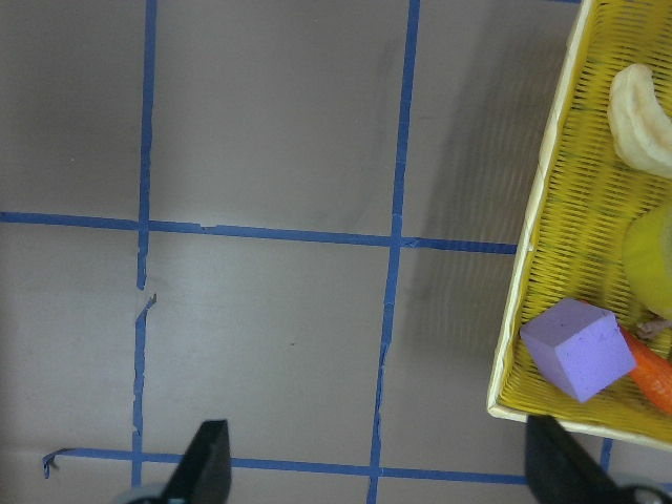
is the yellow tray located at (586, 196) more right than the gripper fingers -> yes
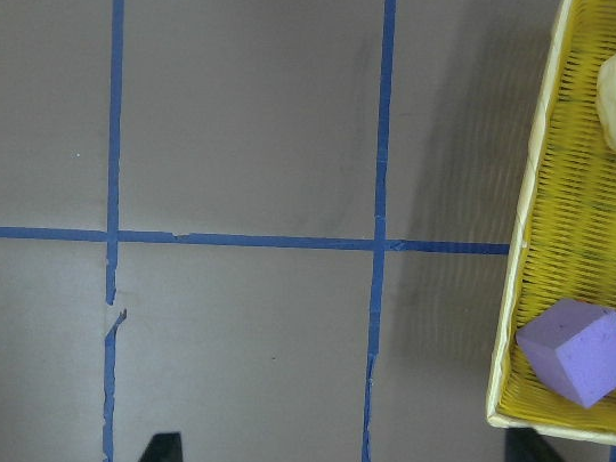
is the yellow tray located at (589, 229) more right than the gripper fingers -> yes
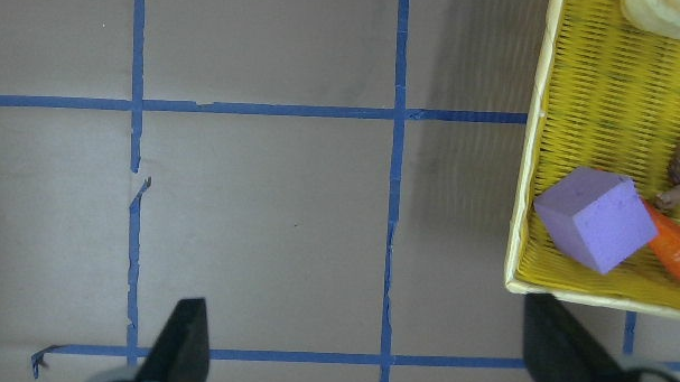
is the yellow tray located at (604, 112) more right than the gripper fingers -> yes
